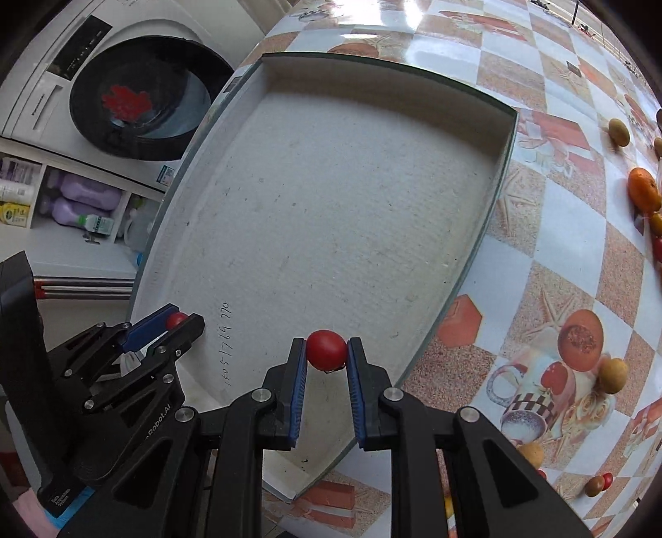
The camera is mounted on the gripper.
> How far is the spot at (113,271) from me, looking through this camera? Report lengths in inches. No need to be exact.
Approximately 21 in.
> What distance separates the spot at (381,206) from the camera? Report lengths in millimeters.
Approximately 148 mm.
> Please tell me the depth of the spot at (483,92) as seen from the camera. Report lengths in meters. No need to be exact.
Approximately 0.10 m.
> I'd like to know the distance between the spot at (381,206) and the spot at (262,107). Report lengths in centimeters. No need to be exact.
Approximately 15 cm.
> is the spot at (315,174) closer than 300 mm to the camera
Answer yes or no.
Yes.
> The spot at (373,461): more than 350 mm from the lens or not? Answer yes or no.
No.
